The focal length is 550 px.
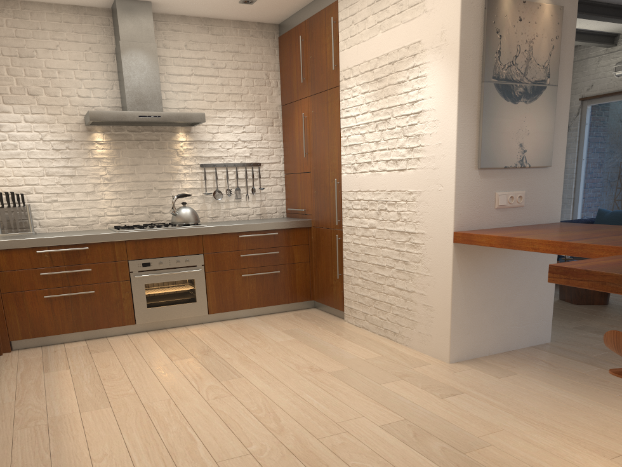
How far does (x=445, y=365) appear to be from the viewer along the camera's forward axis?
12.4ft

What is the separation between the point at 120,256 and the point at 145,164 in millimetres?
1061

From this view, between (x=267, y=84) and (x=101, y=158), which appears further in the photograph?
(x=267, y=84)

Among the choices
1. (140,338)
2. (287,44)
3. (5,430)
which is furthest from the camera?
(287,44)

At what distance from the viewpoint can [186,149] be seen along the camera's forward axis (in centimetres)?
566

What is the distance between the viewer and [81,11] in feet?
17.1

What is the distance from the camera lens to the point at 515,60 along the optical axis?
381 centimetres

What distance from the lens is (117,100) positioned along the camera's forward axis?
536cm

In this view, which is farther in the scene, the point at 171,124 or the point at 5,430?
the point at 171,124

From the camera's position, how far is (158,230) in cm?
495

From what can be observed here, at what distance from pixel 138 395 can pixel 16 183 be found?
2.63 meters

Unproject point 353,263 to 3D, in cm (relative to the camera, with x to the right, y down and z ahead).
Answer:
(37, 27, 493)

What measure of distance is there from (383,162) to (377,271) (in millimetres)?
854

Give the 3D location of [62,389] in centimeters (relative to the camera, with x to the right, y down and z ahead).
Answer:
(-165, 102, 353)

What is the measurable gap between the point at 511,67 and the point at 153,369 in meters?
3.15

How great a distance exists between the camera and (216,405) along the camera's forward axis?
3.18m

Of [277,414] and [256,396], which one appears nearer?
[277,414]

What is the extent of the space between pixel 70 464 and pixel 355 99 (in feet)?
11.4

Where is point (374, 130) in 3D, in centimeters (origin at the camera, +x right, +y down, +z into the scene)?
(50, -78, 452)

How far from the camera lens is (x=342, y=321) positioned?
5126 millimetres

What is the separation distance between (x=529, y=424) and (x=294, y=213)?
3.65 meters

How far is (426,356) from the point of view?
3981 mm

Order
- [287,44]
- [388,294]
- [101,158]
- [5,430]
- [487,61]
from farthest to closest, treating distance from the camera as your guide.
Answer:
[287,44] > [101,158] > [388,294] > [487,61] > [5,430]
